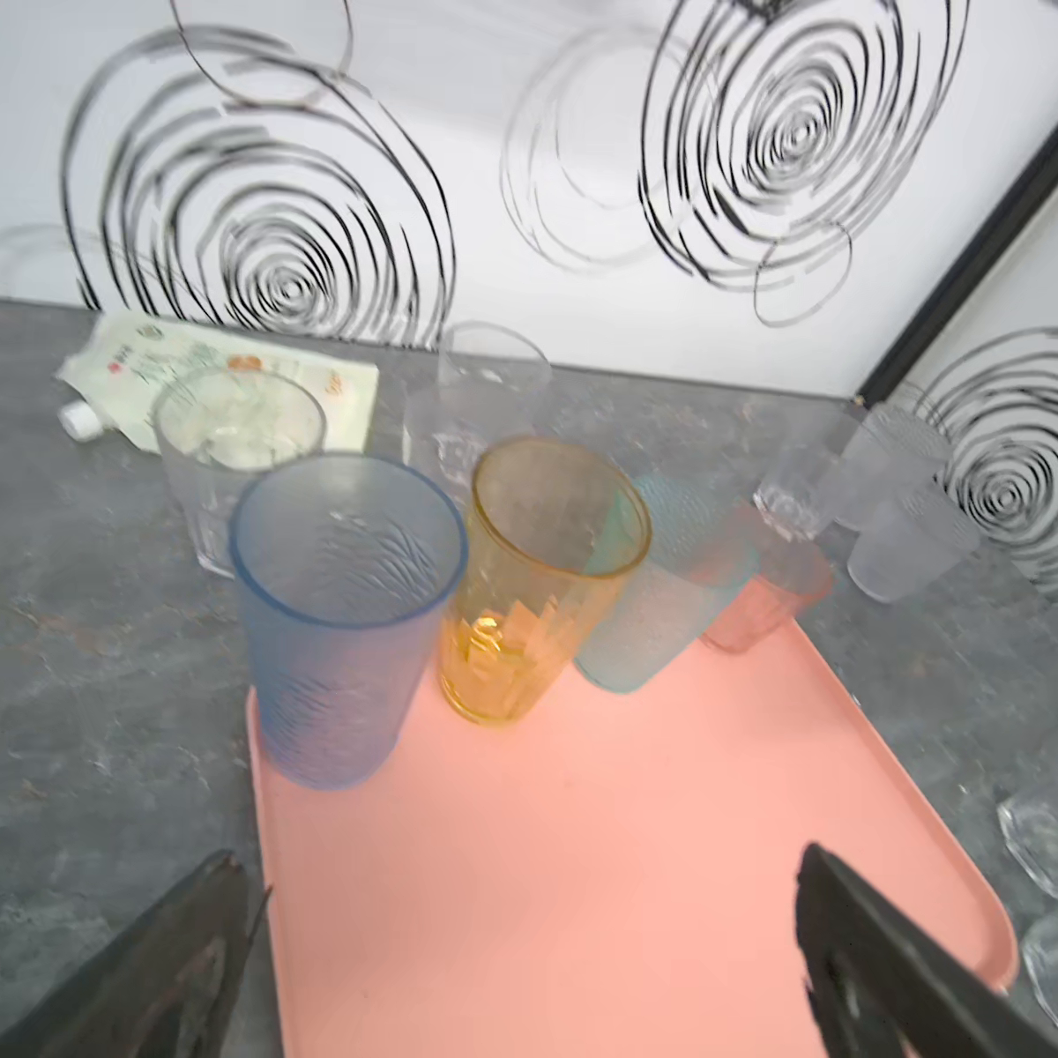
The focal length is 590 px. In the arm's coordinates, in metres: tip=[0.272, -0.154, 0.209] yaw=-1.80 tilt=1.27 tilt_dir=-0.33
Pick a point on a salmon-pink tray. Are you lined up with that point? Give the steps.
Salmon-pink tray: pixel (539, 894)
Spot straight below the gripper: (362, 1057)
Gap right in the picture ≈ 0.073 m
Gap up in the picture ≈ 0.058 m
Picture right, in the arm's axes = (cos(yaw), sin(yaw)) = (cos(-1.80), sin(-1.80)) = (-0.227, -0.974)
Picture up, in the arm's axes = (-sin(yaw), cos(yaw)) = (0.974, -0.227)
Move = gap right * picture right + gap up * picture up = 0.073 * (-0.227, -0.974) + 0.058 * (0.974, -0.227) = (0.040, -0.084) m
New position = tip + move = (0.272, -0.154) + (0.040, -0.084) = (0.312, -0.238) m
Length of the move = sqrt(0.040^2 + (-0.084)^2) = 0.093 m
Lined up (within 0.02 m)? 0.093 >= 0.02, so no
